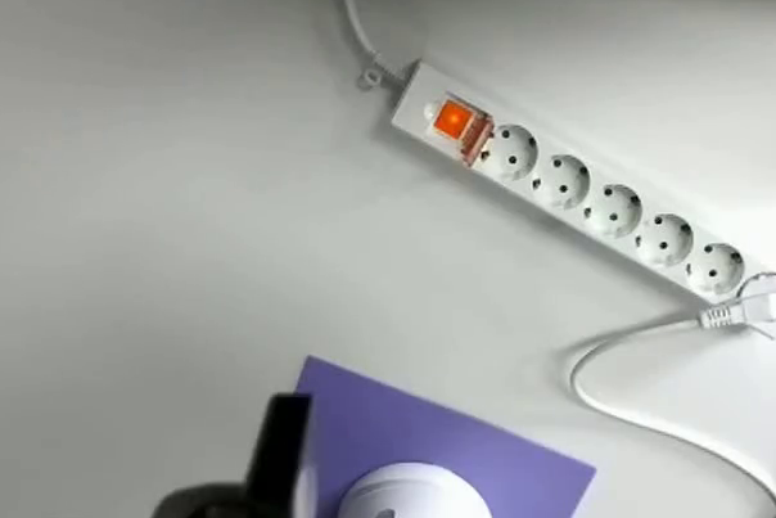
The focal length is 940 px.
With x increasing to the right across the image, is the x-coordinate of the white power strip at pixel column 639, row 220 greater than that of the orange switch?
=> Yes.
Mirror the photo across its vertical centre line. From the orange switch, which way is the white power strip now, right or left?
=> Left.
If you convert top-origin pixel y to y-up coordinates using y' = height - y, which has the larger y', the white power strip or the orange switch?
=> The orange switch.
